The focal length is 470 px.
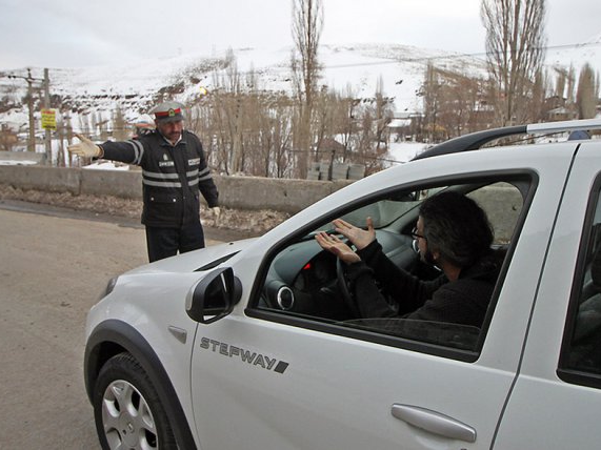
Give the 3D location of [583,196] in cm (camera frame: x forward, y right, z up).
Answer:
(121, 75, 8)

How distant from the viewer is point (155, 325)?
2.13 meters

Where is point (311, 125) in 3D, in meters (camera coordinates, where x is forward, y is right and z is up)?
(20.78, 0.48, 4.43)

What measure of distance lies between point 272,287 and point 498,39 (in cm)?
2126

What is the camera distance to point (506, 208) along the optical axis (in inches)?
83.9

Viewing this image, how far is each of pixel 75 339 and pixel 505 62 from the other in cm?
2062

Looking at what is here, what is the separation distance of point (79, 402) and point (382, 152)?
2292 centimetres

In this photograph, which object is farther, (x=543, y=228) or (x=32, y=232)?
(x=32, y=232)

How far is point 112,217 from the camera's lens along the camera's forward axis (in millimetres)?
10111

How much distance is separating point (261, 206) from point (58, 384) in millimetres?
6076

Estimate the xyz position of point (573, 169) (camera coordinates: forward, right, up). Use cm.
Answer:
(125, 74, 15)

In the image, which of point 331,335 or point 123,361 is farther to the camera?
point 123,361

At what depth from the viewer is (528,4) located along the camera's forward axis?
1863 centimetres

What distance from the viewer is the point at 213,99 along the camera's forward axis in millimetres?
23461

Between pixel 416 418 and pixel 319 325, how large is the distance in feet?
1.56

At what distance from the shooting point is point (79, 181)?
1209 centimetres

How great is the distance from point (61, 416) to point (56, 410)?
100 millimetres

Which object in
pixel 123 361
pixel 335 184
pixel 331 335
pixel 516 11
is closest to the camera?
pixel 331 335

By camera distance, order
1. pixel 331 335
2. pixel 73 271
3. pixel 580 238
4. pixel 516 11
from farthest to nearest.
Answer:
1. pixel 516 11
2. pixel 73 271
3. pixel 331 335
4. pixel 580 238

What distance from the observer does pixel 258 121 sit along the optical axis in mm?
21556

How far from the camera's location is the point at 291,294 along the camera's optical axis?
201cm

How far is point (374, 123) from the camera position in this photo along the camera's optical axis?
2551 centimetres
